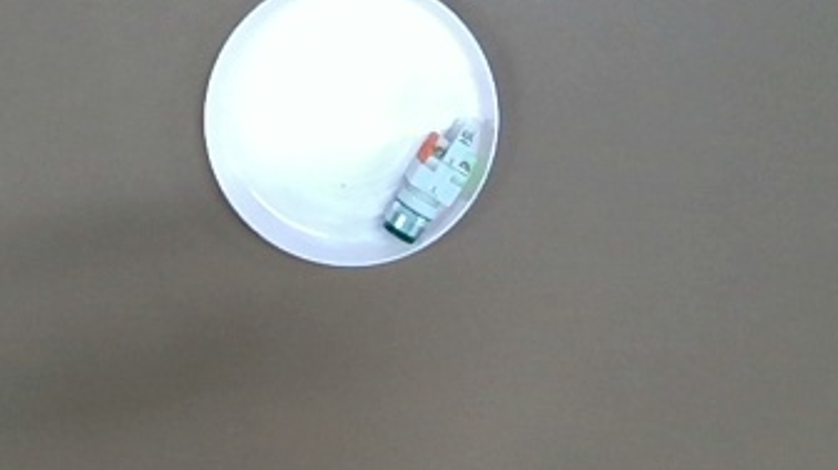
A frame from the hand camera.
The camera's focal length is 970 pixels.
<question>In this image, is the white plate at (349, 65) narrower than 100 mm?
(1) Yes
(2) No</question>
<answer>2</answer>
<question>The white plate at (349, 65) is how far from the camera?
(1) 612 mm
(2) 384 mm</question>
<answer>1</answer>
